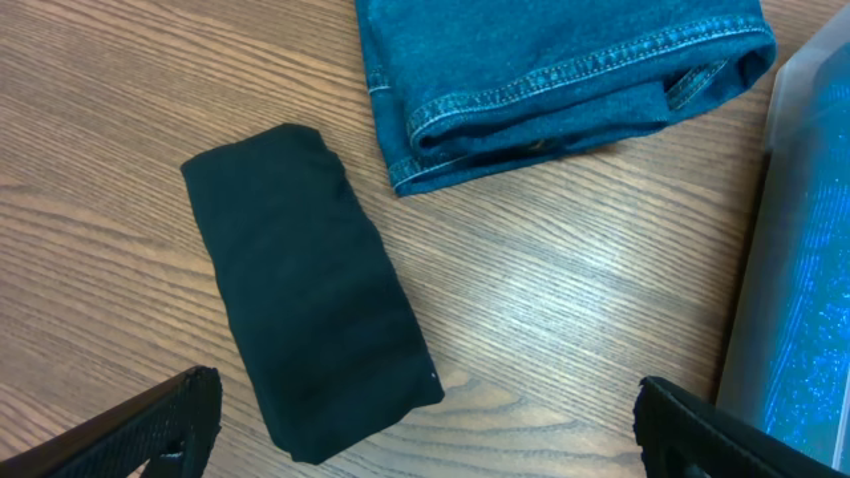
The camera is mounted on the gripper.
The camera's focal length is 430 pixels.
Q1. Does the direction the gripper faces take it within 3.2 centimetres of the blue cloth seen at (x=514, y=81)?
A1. No.

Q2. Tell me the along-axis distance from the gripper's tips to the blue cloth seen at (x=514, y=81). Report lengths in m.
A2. Something like 0.161 metres.

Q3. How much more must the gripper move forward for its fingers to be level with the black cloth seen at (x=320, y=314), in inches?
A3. Approximately 5.0 inches.

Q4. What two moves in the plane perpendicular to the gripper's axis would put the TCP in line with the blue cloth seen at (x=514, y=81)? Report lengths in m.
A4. The gripper should go 0.045 metres to the right and 0.048 metres up.

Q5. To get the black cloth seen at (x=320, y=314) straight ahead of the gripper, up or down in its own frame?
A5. The gripper should go down.

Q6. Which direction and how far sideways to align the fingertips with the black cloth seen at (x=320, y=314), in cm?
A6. Maybe 5.8 centimetres to the left.

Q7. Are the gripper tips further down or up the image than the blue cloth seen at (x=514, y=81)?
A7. In the image, the gripper tips appear further down.

